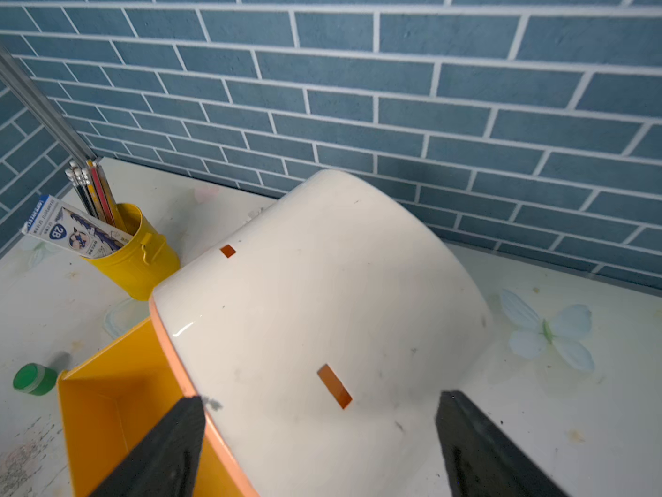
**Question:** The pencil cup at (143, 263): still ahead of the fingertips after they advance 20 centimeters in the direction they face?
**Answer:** yes

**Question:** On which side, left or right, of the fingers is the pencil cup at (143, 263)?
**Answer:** left

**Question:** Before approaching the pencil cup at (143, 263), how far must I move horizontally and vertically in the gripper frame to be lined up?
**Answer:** 24.5 centimeters left, 15.9 centimeters down

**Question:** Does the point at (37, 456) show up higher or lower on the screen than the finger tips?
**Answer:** lower

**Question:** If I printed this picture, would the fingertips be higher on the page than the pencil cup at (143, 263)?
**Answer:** no

